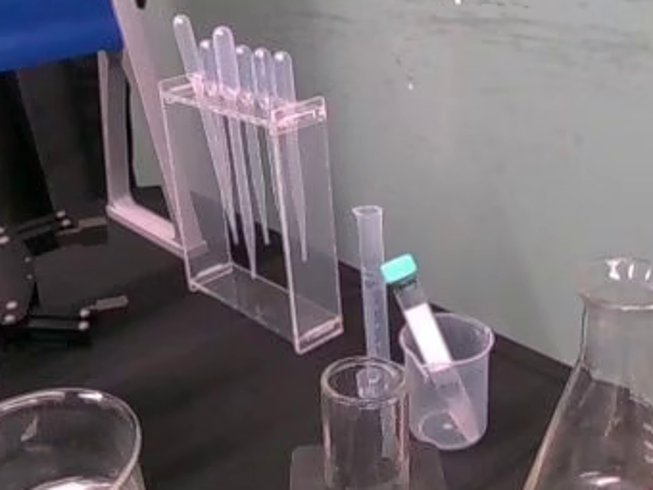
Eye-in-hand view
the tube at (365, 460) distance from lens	15.1 centimeters.
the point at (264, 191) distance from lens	60.0 centimeters.
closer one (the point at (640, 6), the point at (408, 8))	The point at (640, 6).
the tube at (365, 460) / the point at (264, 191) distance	46.0 centimeters.
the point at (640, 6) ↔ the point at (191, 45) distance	40.8 centimeters.
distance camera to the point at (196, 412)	52.9 centimeters.
